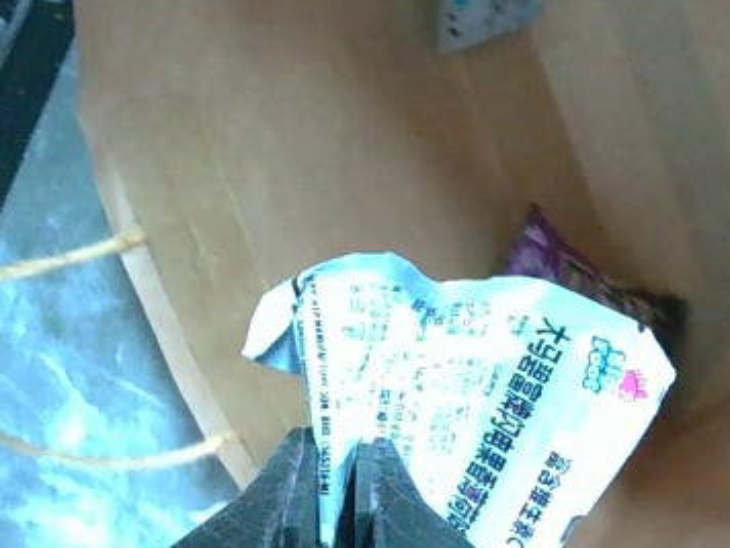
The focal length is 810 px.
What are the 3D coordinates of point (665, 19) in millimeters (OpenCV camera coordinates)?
(146, -123, 402)

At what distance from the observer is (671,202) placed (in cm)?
42.3

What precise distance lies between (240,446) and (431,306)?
0.474ft

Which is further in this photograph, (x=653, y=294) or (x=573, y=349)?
(x=653, y=294)

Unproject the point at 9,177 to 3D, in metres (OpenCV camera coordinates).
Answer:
(-0.128, -0.034, 0.296)

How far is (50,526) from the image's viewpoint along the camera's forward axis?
0.28m

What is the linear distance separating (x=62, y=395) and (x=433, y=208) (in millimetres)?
179

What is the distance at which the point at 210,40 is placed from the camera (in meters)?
0.30

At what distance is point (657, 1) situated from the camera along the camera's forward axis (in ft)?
1.32

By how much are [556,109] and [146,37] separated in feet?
0.76

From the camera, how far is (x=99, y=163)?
0.26 m

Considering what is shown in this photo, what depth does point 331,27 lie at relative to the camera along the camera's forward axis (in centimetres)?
34.8

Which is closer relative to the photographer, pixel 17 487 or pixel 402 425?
pixel 402 425

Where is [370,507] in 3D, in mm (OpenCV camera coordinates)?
(1, 30, 101)

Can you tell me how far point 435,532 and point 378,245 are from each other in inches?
10.06

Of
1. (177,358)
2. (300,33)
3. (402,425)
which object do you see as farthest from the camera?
(300,33)

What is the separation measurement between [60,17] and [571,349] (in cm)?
24.9

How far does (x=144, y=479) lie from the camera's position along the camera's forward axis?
29.8cm

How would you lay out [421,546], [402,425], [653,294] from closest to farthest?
1. [421,546]
2. [402,425]
3. [653,294]

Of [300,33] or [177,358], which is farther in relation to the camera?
[300,33]

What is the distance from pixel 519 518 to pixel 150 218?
0.16 meters

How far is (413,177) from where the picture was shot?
0.37 m

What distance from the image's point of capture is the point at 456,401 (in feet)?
0.49
